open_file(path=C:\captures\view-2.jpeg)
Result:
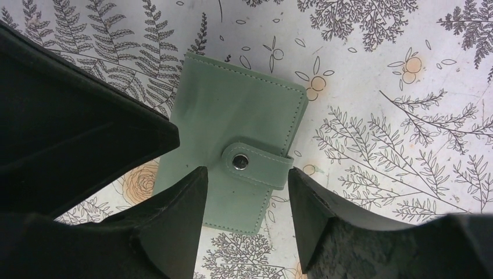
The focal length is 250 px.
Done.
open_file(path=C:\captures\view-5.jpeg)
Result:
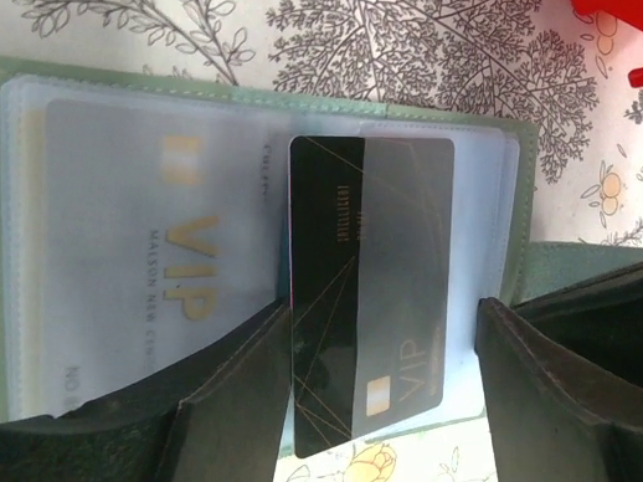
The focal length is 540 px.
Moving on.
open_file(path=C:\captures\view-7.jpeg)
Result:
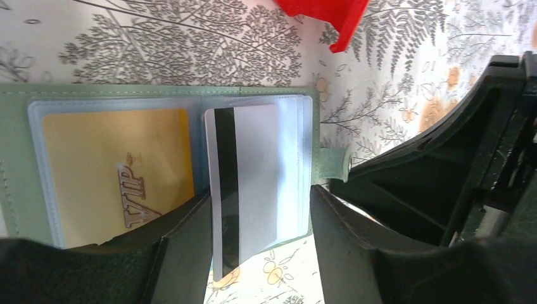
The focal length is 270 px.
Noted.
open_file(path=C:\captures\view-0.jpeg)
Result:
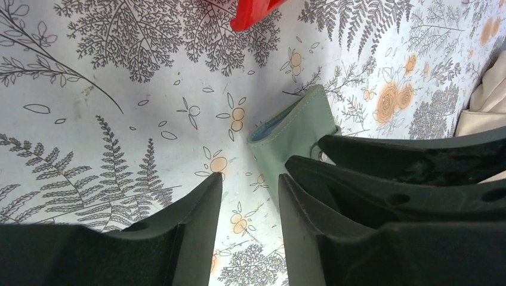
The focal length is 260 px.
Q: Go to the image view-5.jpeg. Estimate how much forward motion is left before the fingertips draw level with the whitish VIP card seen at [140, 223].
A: 0.005 m.
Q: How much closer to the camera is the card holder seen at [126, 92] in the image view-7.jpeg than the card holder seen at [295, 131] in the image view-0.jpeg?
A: 0.061 m.
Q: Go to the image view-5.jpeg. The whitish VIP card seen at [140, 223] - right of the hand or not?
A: No.
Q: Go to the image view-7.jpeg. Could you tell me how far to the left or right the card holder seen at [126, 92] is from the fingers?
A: Left by 0.062 m.
